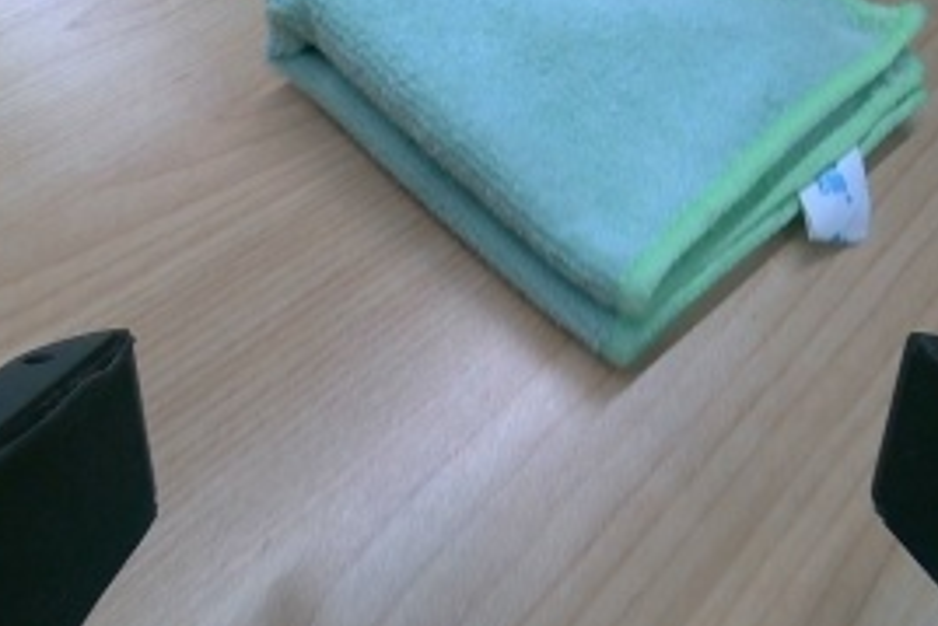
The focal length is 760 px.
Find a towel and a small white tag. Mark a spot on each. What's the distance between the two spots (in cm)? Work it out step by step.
Towel: pixel (607, 99), depth ≈ 17.2 cm
Small white tag: pixel (834, 201), depth ≈ 17.4 cm
Difference across the image ≈ 5.7 cm
Depth difference = 17.4 − 17.2 = 0.2 cm
Distance = √(difference across the image² + depth difference²) = √(5.7² + 0.2²) = 5.7 cm
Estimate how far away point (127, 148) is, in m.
0.18
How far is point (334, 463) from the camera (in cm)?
14.9
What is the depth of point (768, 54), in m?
0.18
